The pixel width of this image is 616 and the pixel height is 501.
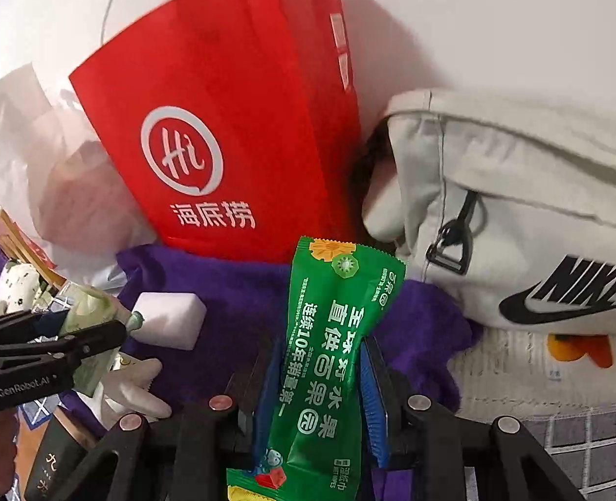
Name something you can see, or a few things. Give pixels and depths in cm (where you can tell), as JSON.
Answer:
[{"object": "cream Nike bag", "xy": [534, 229], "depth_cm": 15.3}, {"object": "dark green snack packet", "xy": [324, 375], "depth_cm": 10.6}, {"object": "wall", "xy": [509, 9]}, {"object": "white sponge block", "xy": [167, 320], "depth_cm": 25.6}]

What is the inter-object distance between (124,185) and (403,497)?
0.425 metres

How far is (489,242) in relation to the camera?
0.580 ft

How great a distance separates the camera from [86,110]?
21.1cm

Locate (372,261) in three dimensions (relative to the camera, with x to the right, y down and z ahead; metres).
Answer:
(0.027, 0.004, 0.122)

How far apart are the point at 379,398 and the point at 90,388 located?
204mm

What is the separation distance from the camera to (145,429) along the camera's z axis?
0.202 ft

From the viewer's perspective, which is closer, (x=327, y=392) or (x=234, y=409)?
(x=234, y=409)

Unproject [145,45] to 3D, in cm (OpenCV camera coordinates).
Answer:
(-11.6, -14.7, 15.4)

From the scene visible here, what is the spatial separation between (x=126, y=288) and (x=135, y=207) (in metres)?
0.102

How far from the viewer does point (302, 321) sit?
0.115 metres

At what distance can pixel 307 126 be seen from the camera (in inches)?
7.03

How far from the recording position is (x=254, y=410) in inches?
2.81

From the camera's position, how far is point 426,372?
0.585 feet

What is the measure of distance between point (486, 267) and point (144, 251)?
1.152ft

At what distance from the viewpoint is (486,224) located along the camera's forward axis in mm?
174

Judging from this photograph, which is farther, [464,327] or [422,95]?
[464,327]
